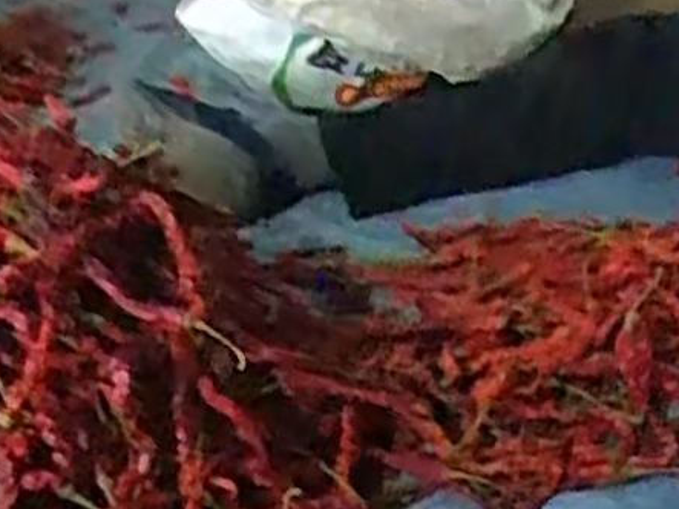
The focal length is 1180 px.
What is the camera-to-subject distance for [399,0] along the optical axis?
1343 mm

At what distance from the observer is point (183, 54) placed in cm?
169.1

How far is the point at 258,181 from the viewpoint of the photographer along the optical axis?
1.30 meters

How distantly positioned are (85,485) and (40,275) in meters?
0.12

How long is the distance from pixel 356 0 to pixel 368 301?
439mm

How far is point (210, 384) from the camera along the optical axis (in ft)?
2.30

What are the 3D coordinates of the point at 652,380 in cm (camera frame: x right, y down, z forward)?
(22.5, 9.1, 83.1)

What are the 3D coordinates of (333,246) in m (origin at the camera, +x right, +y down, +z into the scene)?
(-0.005, -0.007, 1.181)

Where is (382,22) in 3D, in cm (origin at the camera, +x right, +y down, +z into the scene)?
(5.0, -25.9, 135.5)

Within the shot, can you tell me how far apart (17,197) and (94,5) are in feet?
4.70

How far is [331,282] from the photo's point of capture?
1.09 meters

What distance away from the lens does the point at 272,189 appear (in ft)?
4.24

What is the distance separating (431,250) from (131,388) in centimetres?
50.7

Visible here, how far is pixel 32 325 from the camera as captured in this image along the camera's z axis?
2.174ft

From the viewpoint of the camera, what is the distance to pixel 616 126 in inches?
52.50

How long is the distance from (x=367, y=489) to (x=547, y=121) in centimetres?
71.1

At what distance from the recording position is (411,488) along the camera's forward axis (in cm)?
79.3
